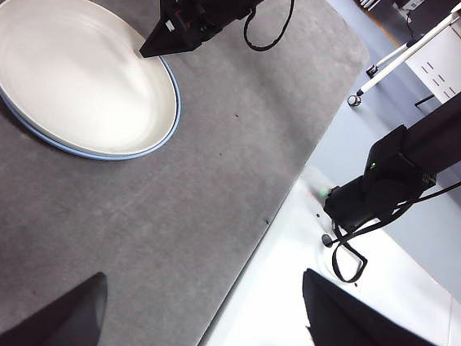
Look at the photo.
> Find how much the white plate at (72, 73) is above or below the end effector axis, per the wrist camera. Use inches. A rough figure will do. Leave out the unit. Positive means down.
-2
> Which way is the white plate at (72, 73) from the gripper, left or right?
left
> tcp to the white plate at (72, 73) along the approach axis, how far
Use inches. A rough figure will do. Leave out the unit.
13
